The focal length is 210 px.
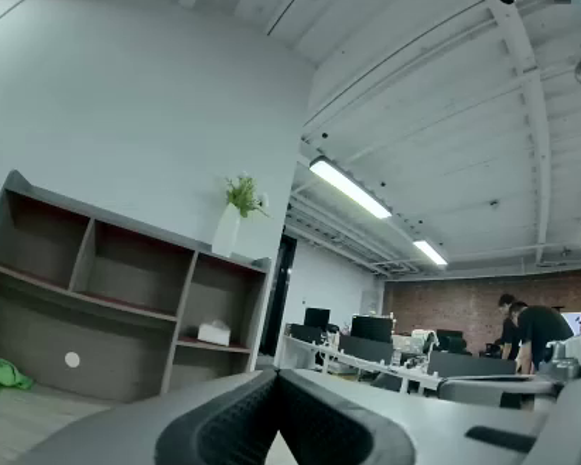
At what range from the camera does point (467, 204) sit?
2484mm

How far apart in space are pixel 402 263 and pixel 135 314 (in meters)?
4.960

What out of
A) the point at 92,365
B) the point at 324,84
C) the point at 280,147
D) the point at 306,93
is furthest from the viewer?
the point at 324,84

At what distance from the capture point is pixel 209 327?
0.588m

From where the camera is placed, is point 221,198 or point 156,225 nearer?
point 156,225

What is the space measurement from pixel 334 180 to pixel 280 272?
101.73 inches

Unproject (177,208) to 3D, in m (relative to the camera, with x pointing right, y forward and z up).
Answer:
(-0.396, 0.701, 0.095)

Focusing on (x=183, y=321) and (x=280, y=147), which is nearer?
(x=183, y=321)

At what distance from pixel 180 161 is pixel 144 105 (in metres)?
0.299

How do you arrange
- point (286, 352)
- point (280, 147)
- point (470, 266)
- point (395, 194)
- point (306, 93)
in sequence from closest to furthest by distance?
1. point (280, 147)
2. point (306, 93)
3. point (395, 194)
4. point (286, 352)
5. point (470, 266)

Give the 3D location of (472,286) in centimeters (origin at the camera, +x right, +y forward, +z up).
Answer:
(387.1, 368.7, -97.7)

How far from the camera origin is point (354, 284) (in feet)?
15.405

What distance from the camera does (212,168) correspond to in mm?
815

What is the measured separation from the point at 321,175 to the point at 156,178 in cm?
159.0

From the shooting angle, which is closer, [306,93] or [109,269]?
[109,269]

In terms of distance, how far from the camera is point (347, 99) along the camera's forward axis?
1.726 metres

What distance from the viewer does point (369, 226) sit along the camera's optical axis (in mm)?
3616

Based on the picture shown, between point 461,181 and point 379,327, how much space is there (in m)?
1.977

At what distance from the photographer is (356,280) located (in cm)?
477.5

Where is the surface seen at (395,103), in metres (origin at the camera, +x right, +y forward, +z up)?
(0.884, 1.647, 1.112)

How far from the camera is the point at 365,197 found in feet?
7.240

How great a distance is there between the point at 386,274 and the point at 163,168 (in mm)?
5082

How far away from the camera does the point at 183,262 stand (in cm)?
66.8
